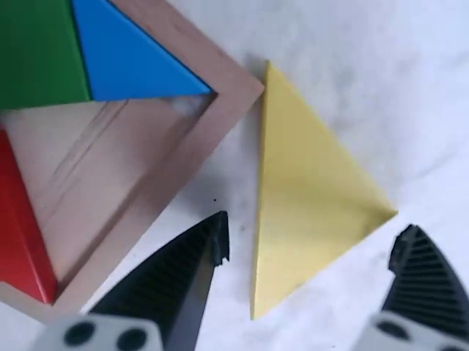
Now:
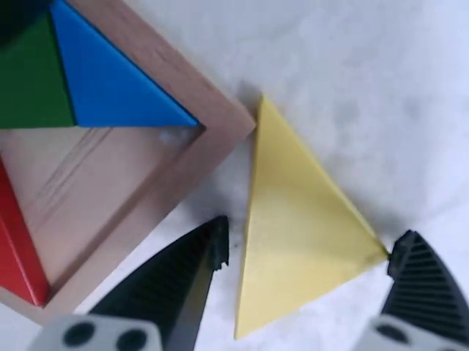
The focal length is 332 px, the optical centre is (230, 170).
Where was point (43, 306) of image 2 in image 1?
[52, 304]
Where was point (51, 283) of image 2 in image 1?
[60, 278]
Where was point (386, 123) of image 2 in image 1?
[378, 86]
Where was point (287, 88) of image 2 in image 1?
[288, 57]
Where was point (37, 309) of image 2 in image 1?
[45, 307]
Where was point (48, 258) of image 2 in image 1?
[59, 250]
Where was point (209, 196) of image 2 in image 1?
[220, 170]
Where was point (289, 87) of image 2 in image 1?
[290, 55]
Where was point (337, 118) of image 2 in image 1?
[335, 84]
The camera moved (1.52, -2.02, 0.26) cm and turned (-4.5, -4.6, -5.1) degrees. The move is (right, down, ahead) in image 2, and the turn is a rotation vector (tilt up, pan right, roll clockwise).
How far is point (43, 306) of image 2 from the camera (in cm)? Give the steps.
Same point in image 1: (52, 304)
Lens distortion: small
Corrected for the turn = (52, 304) rotated by (4.5, 4.6, 5.1) degrees = (80, 256)
Shift in y = 256 − 306 = -50 px
Pixels from centre = 256 − 170 = 86 px
Depth = (focal length × move down − pixels from centre × move ahead) ÷ shift = (332 × (-2.02) − 86 × 0.26) ÷ (-50) = (-670.64 − 22.36) ÷ (-50) = -693 ÷ (-50) = 13.9 cm
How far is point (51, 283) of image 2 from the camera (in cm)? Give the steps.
Same point in image 1: (60, 278)
Lens distortion: small
Corrected for the turn = (60, 278) rotated by (4.5, 4.6, 5.1) degrees = (88, 233)
Shift in y = 233 − 283 = -50 px
Pixels from centre = 233 − 170 = 63 px
Depth = (focal length × move down − pixels from centre × move ahead) ÷ shift = (332 × (-2.02) − 63 × 0.26) ÷ (-50) = (-670.64 − 16.38) ÷ (-50) = -687.02 ÷ (-50) = 13.7 cm
